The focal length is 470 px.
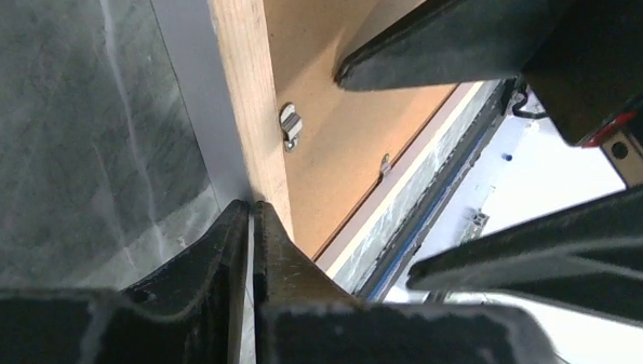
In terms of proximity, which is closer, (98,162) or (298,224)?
(98,162)

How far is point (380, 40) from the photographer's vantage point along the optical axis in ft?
0.512

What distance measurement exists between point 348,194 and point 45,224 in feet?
0.516

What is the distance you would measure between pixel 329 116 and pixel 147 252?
84 mm

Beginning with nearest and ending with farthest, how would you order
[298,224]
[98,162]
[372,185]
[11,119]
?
[11,119] < [98,162] < [298,224] < [372,185]

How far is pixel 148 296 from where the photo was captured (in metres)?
0.073

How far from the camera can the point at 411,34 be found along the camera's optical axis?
153mm

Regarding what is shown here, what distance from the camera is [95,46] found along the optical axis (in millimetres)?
93

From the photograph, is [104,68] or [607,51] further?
[607,51]

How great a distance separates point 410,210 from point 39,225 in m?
0.368

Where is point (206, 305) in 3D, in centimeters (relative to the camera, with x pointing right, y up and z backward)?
(-1.7, -1.8, -6.8)

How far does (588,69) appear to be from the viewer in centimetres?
16.6

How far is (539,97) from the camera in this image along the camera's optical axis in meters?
0.185

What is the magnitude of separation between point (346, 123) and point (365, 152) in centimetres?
4.0

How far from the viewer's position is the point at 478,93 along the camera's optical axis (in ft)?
1.472

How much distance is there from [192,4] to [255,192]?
62 mm

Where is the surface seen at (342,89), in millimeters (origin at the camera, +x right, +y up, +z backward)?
(7, 36, -178)

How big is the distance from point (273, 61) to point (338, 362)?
0.112 metres

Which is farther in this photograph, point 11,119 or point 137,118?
point 137,118

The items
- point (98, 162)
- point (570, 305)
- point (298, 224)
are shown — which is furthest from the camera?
point (298, 224)

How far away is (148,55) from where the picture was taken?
0.349 feet

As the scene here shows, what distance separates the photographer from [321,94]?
167 mm

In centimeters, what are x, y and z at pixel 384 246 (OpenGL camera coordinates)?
(5.3, -5.6, -42.1)
